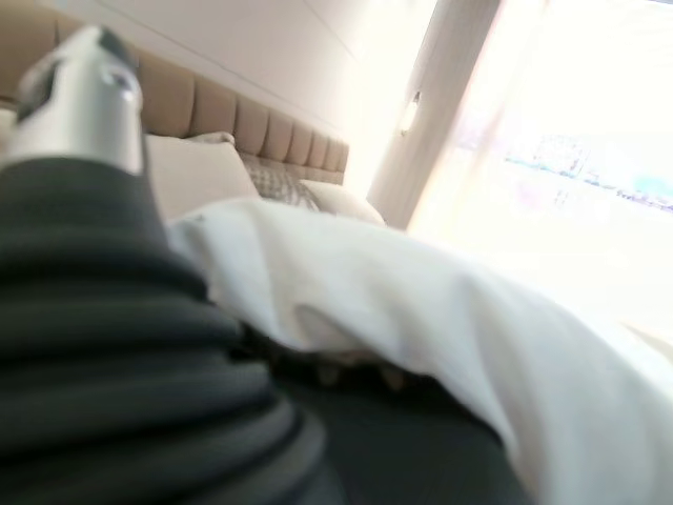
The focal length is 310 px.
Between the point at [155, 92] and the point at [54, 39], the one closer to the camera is the point at [54, 39].
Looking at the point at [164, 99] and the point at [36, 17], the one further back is the point at [164, 99].
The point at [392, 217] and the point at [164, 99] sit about 2.81 m from each other.
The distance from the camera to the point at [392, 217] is 3.39 m.
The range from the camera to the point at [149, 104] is 0.88 m.
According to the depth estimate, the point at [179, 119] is 0.97 m from the camera.
